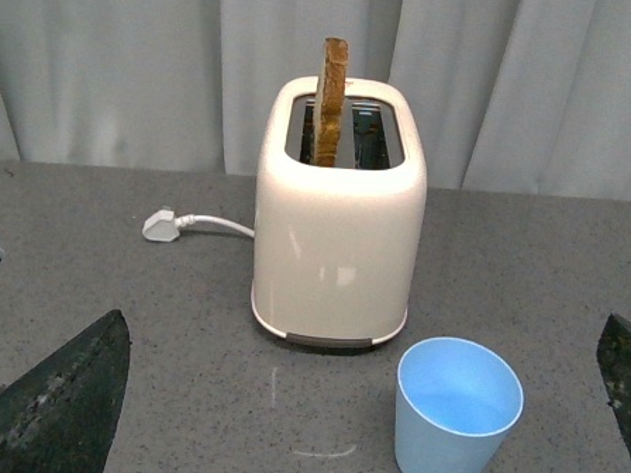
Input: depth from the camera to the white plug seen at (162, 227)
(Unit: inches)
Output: Looks like 23.2in.
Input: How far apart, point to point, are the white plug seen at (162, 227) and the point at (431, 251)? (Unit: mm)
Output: My estimate is 288mm.
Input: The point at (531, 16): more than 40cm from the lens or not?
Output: yep
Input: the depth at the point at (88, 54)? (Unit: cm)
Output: Approximately 65.8cm.
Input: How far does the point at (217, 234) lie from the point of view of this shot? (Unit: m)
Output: The camera is 0.608m from the point at (217, 234).
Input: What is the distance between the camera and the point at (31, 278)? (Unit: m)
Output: About 0.536m.
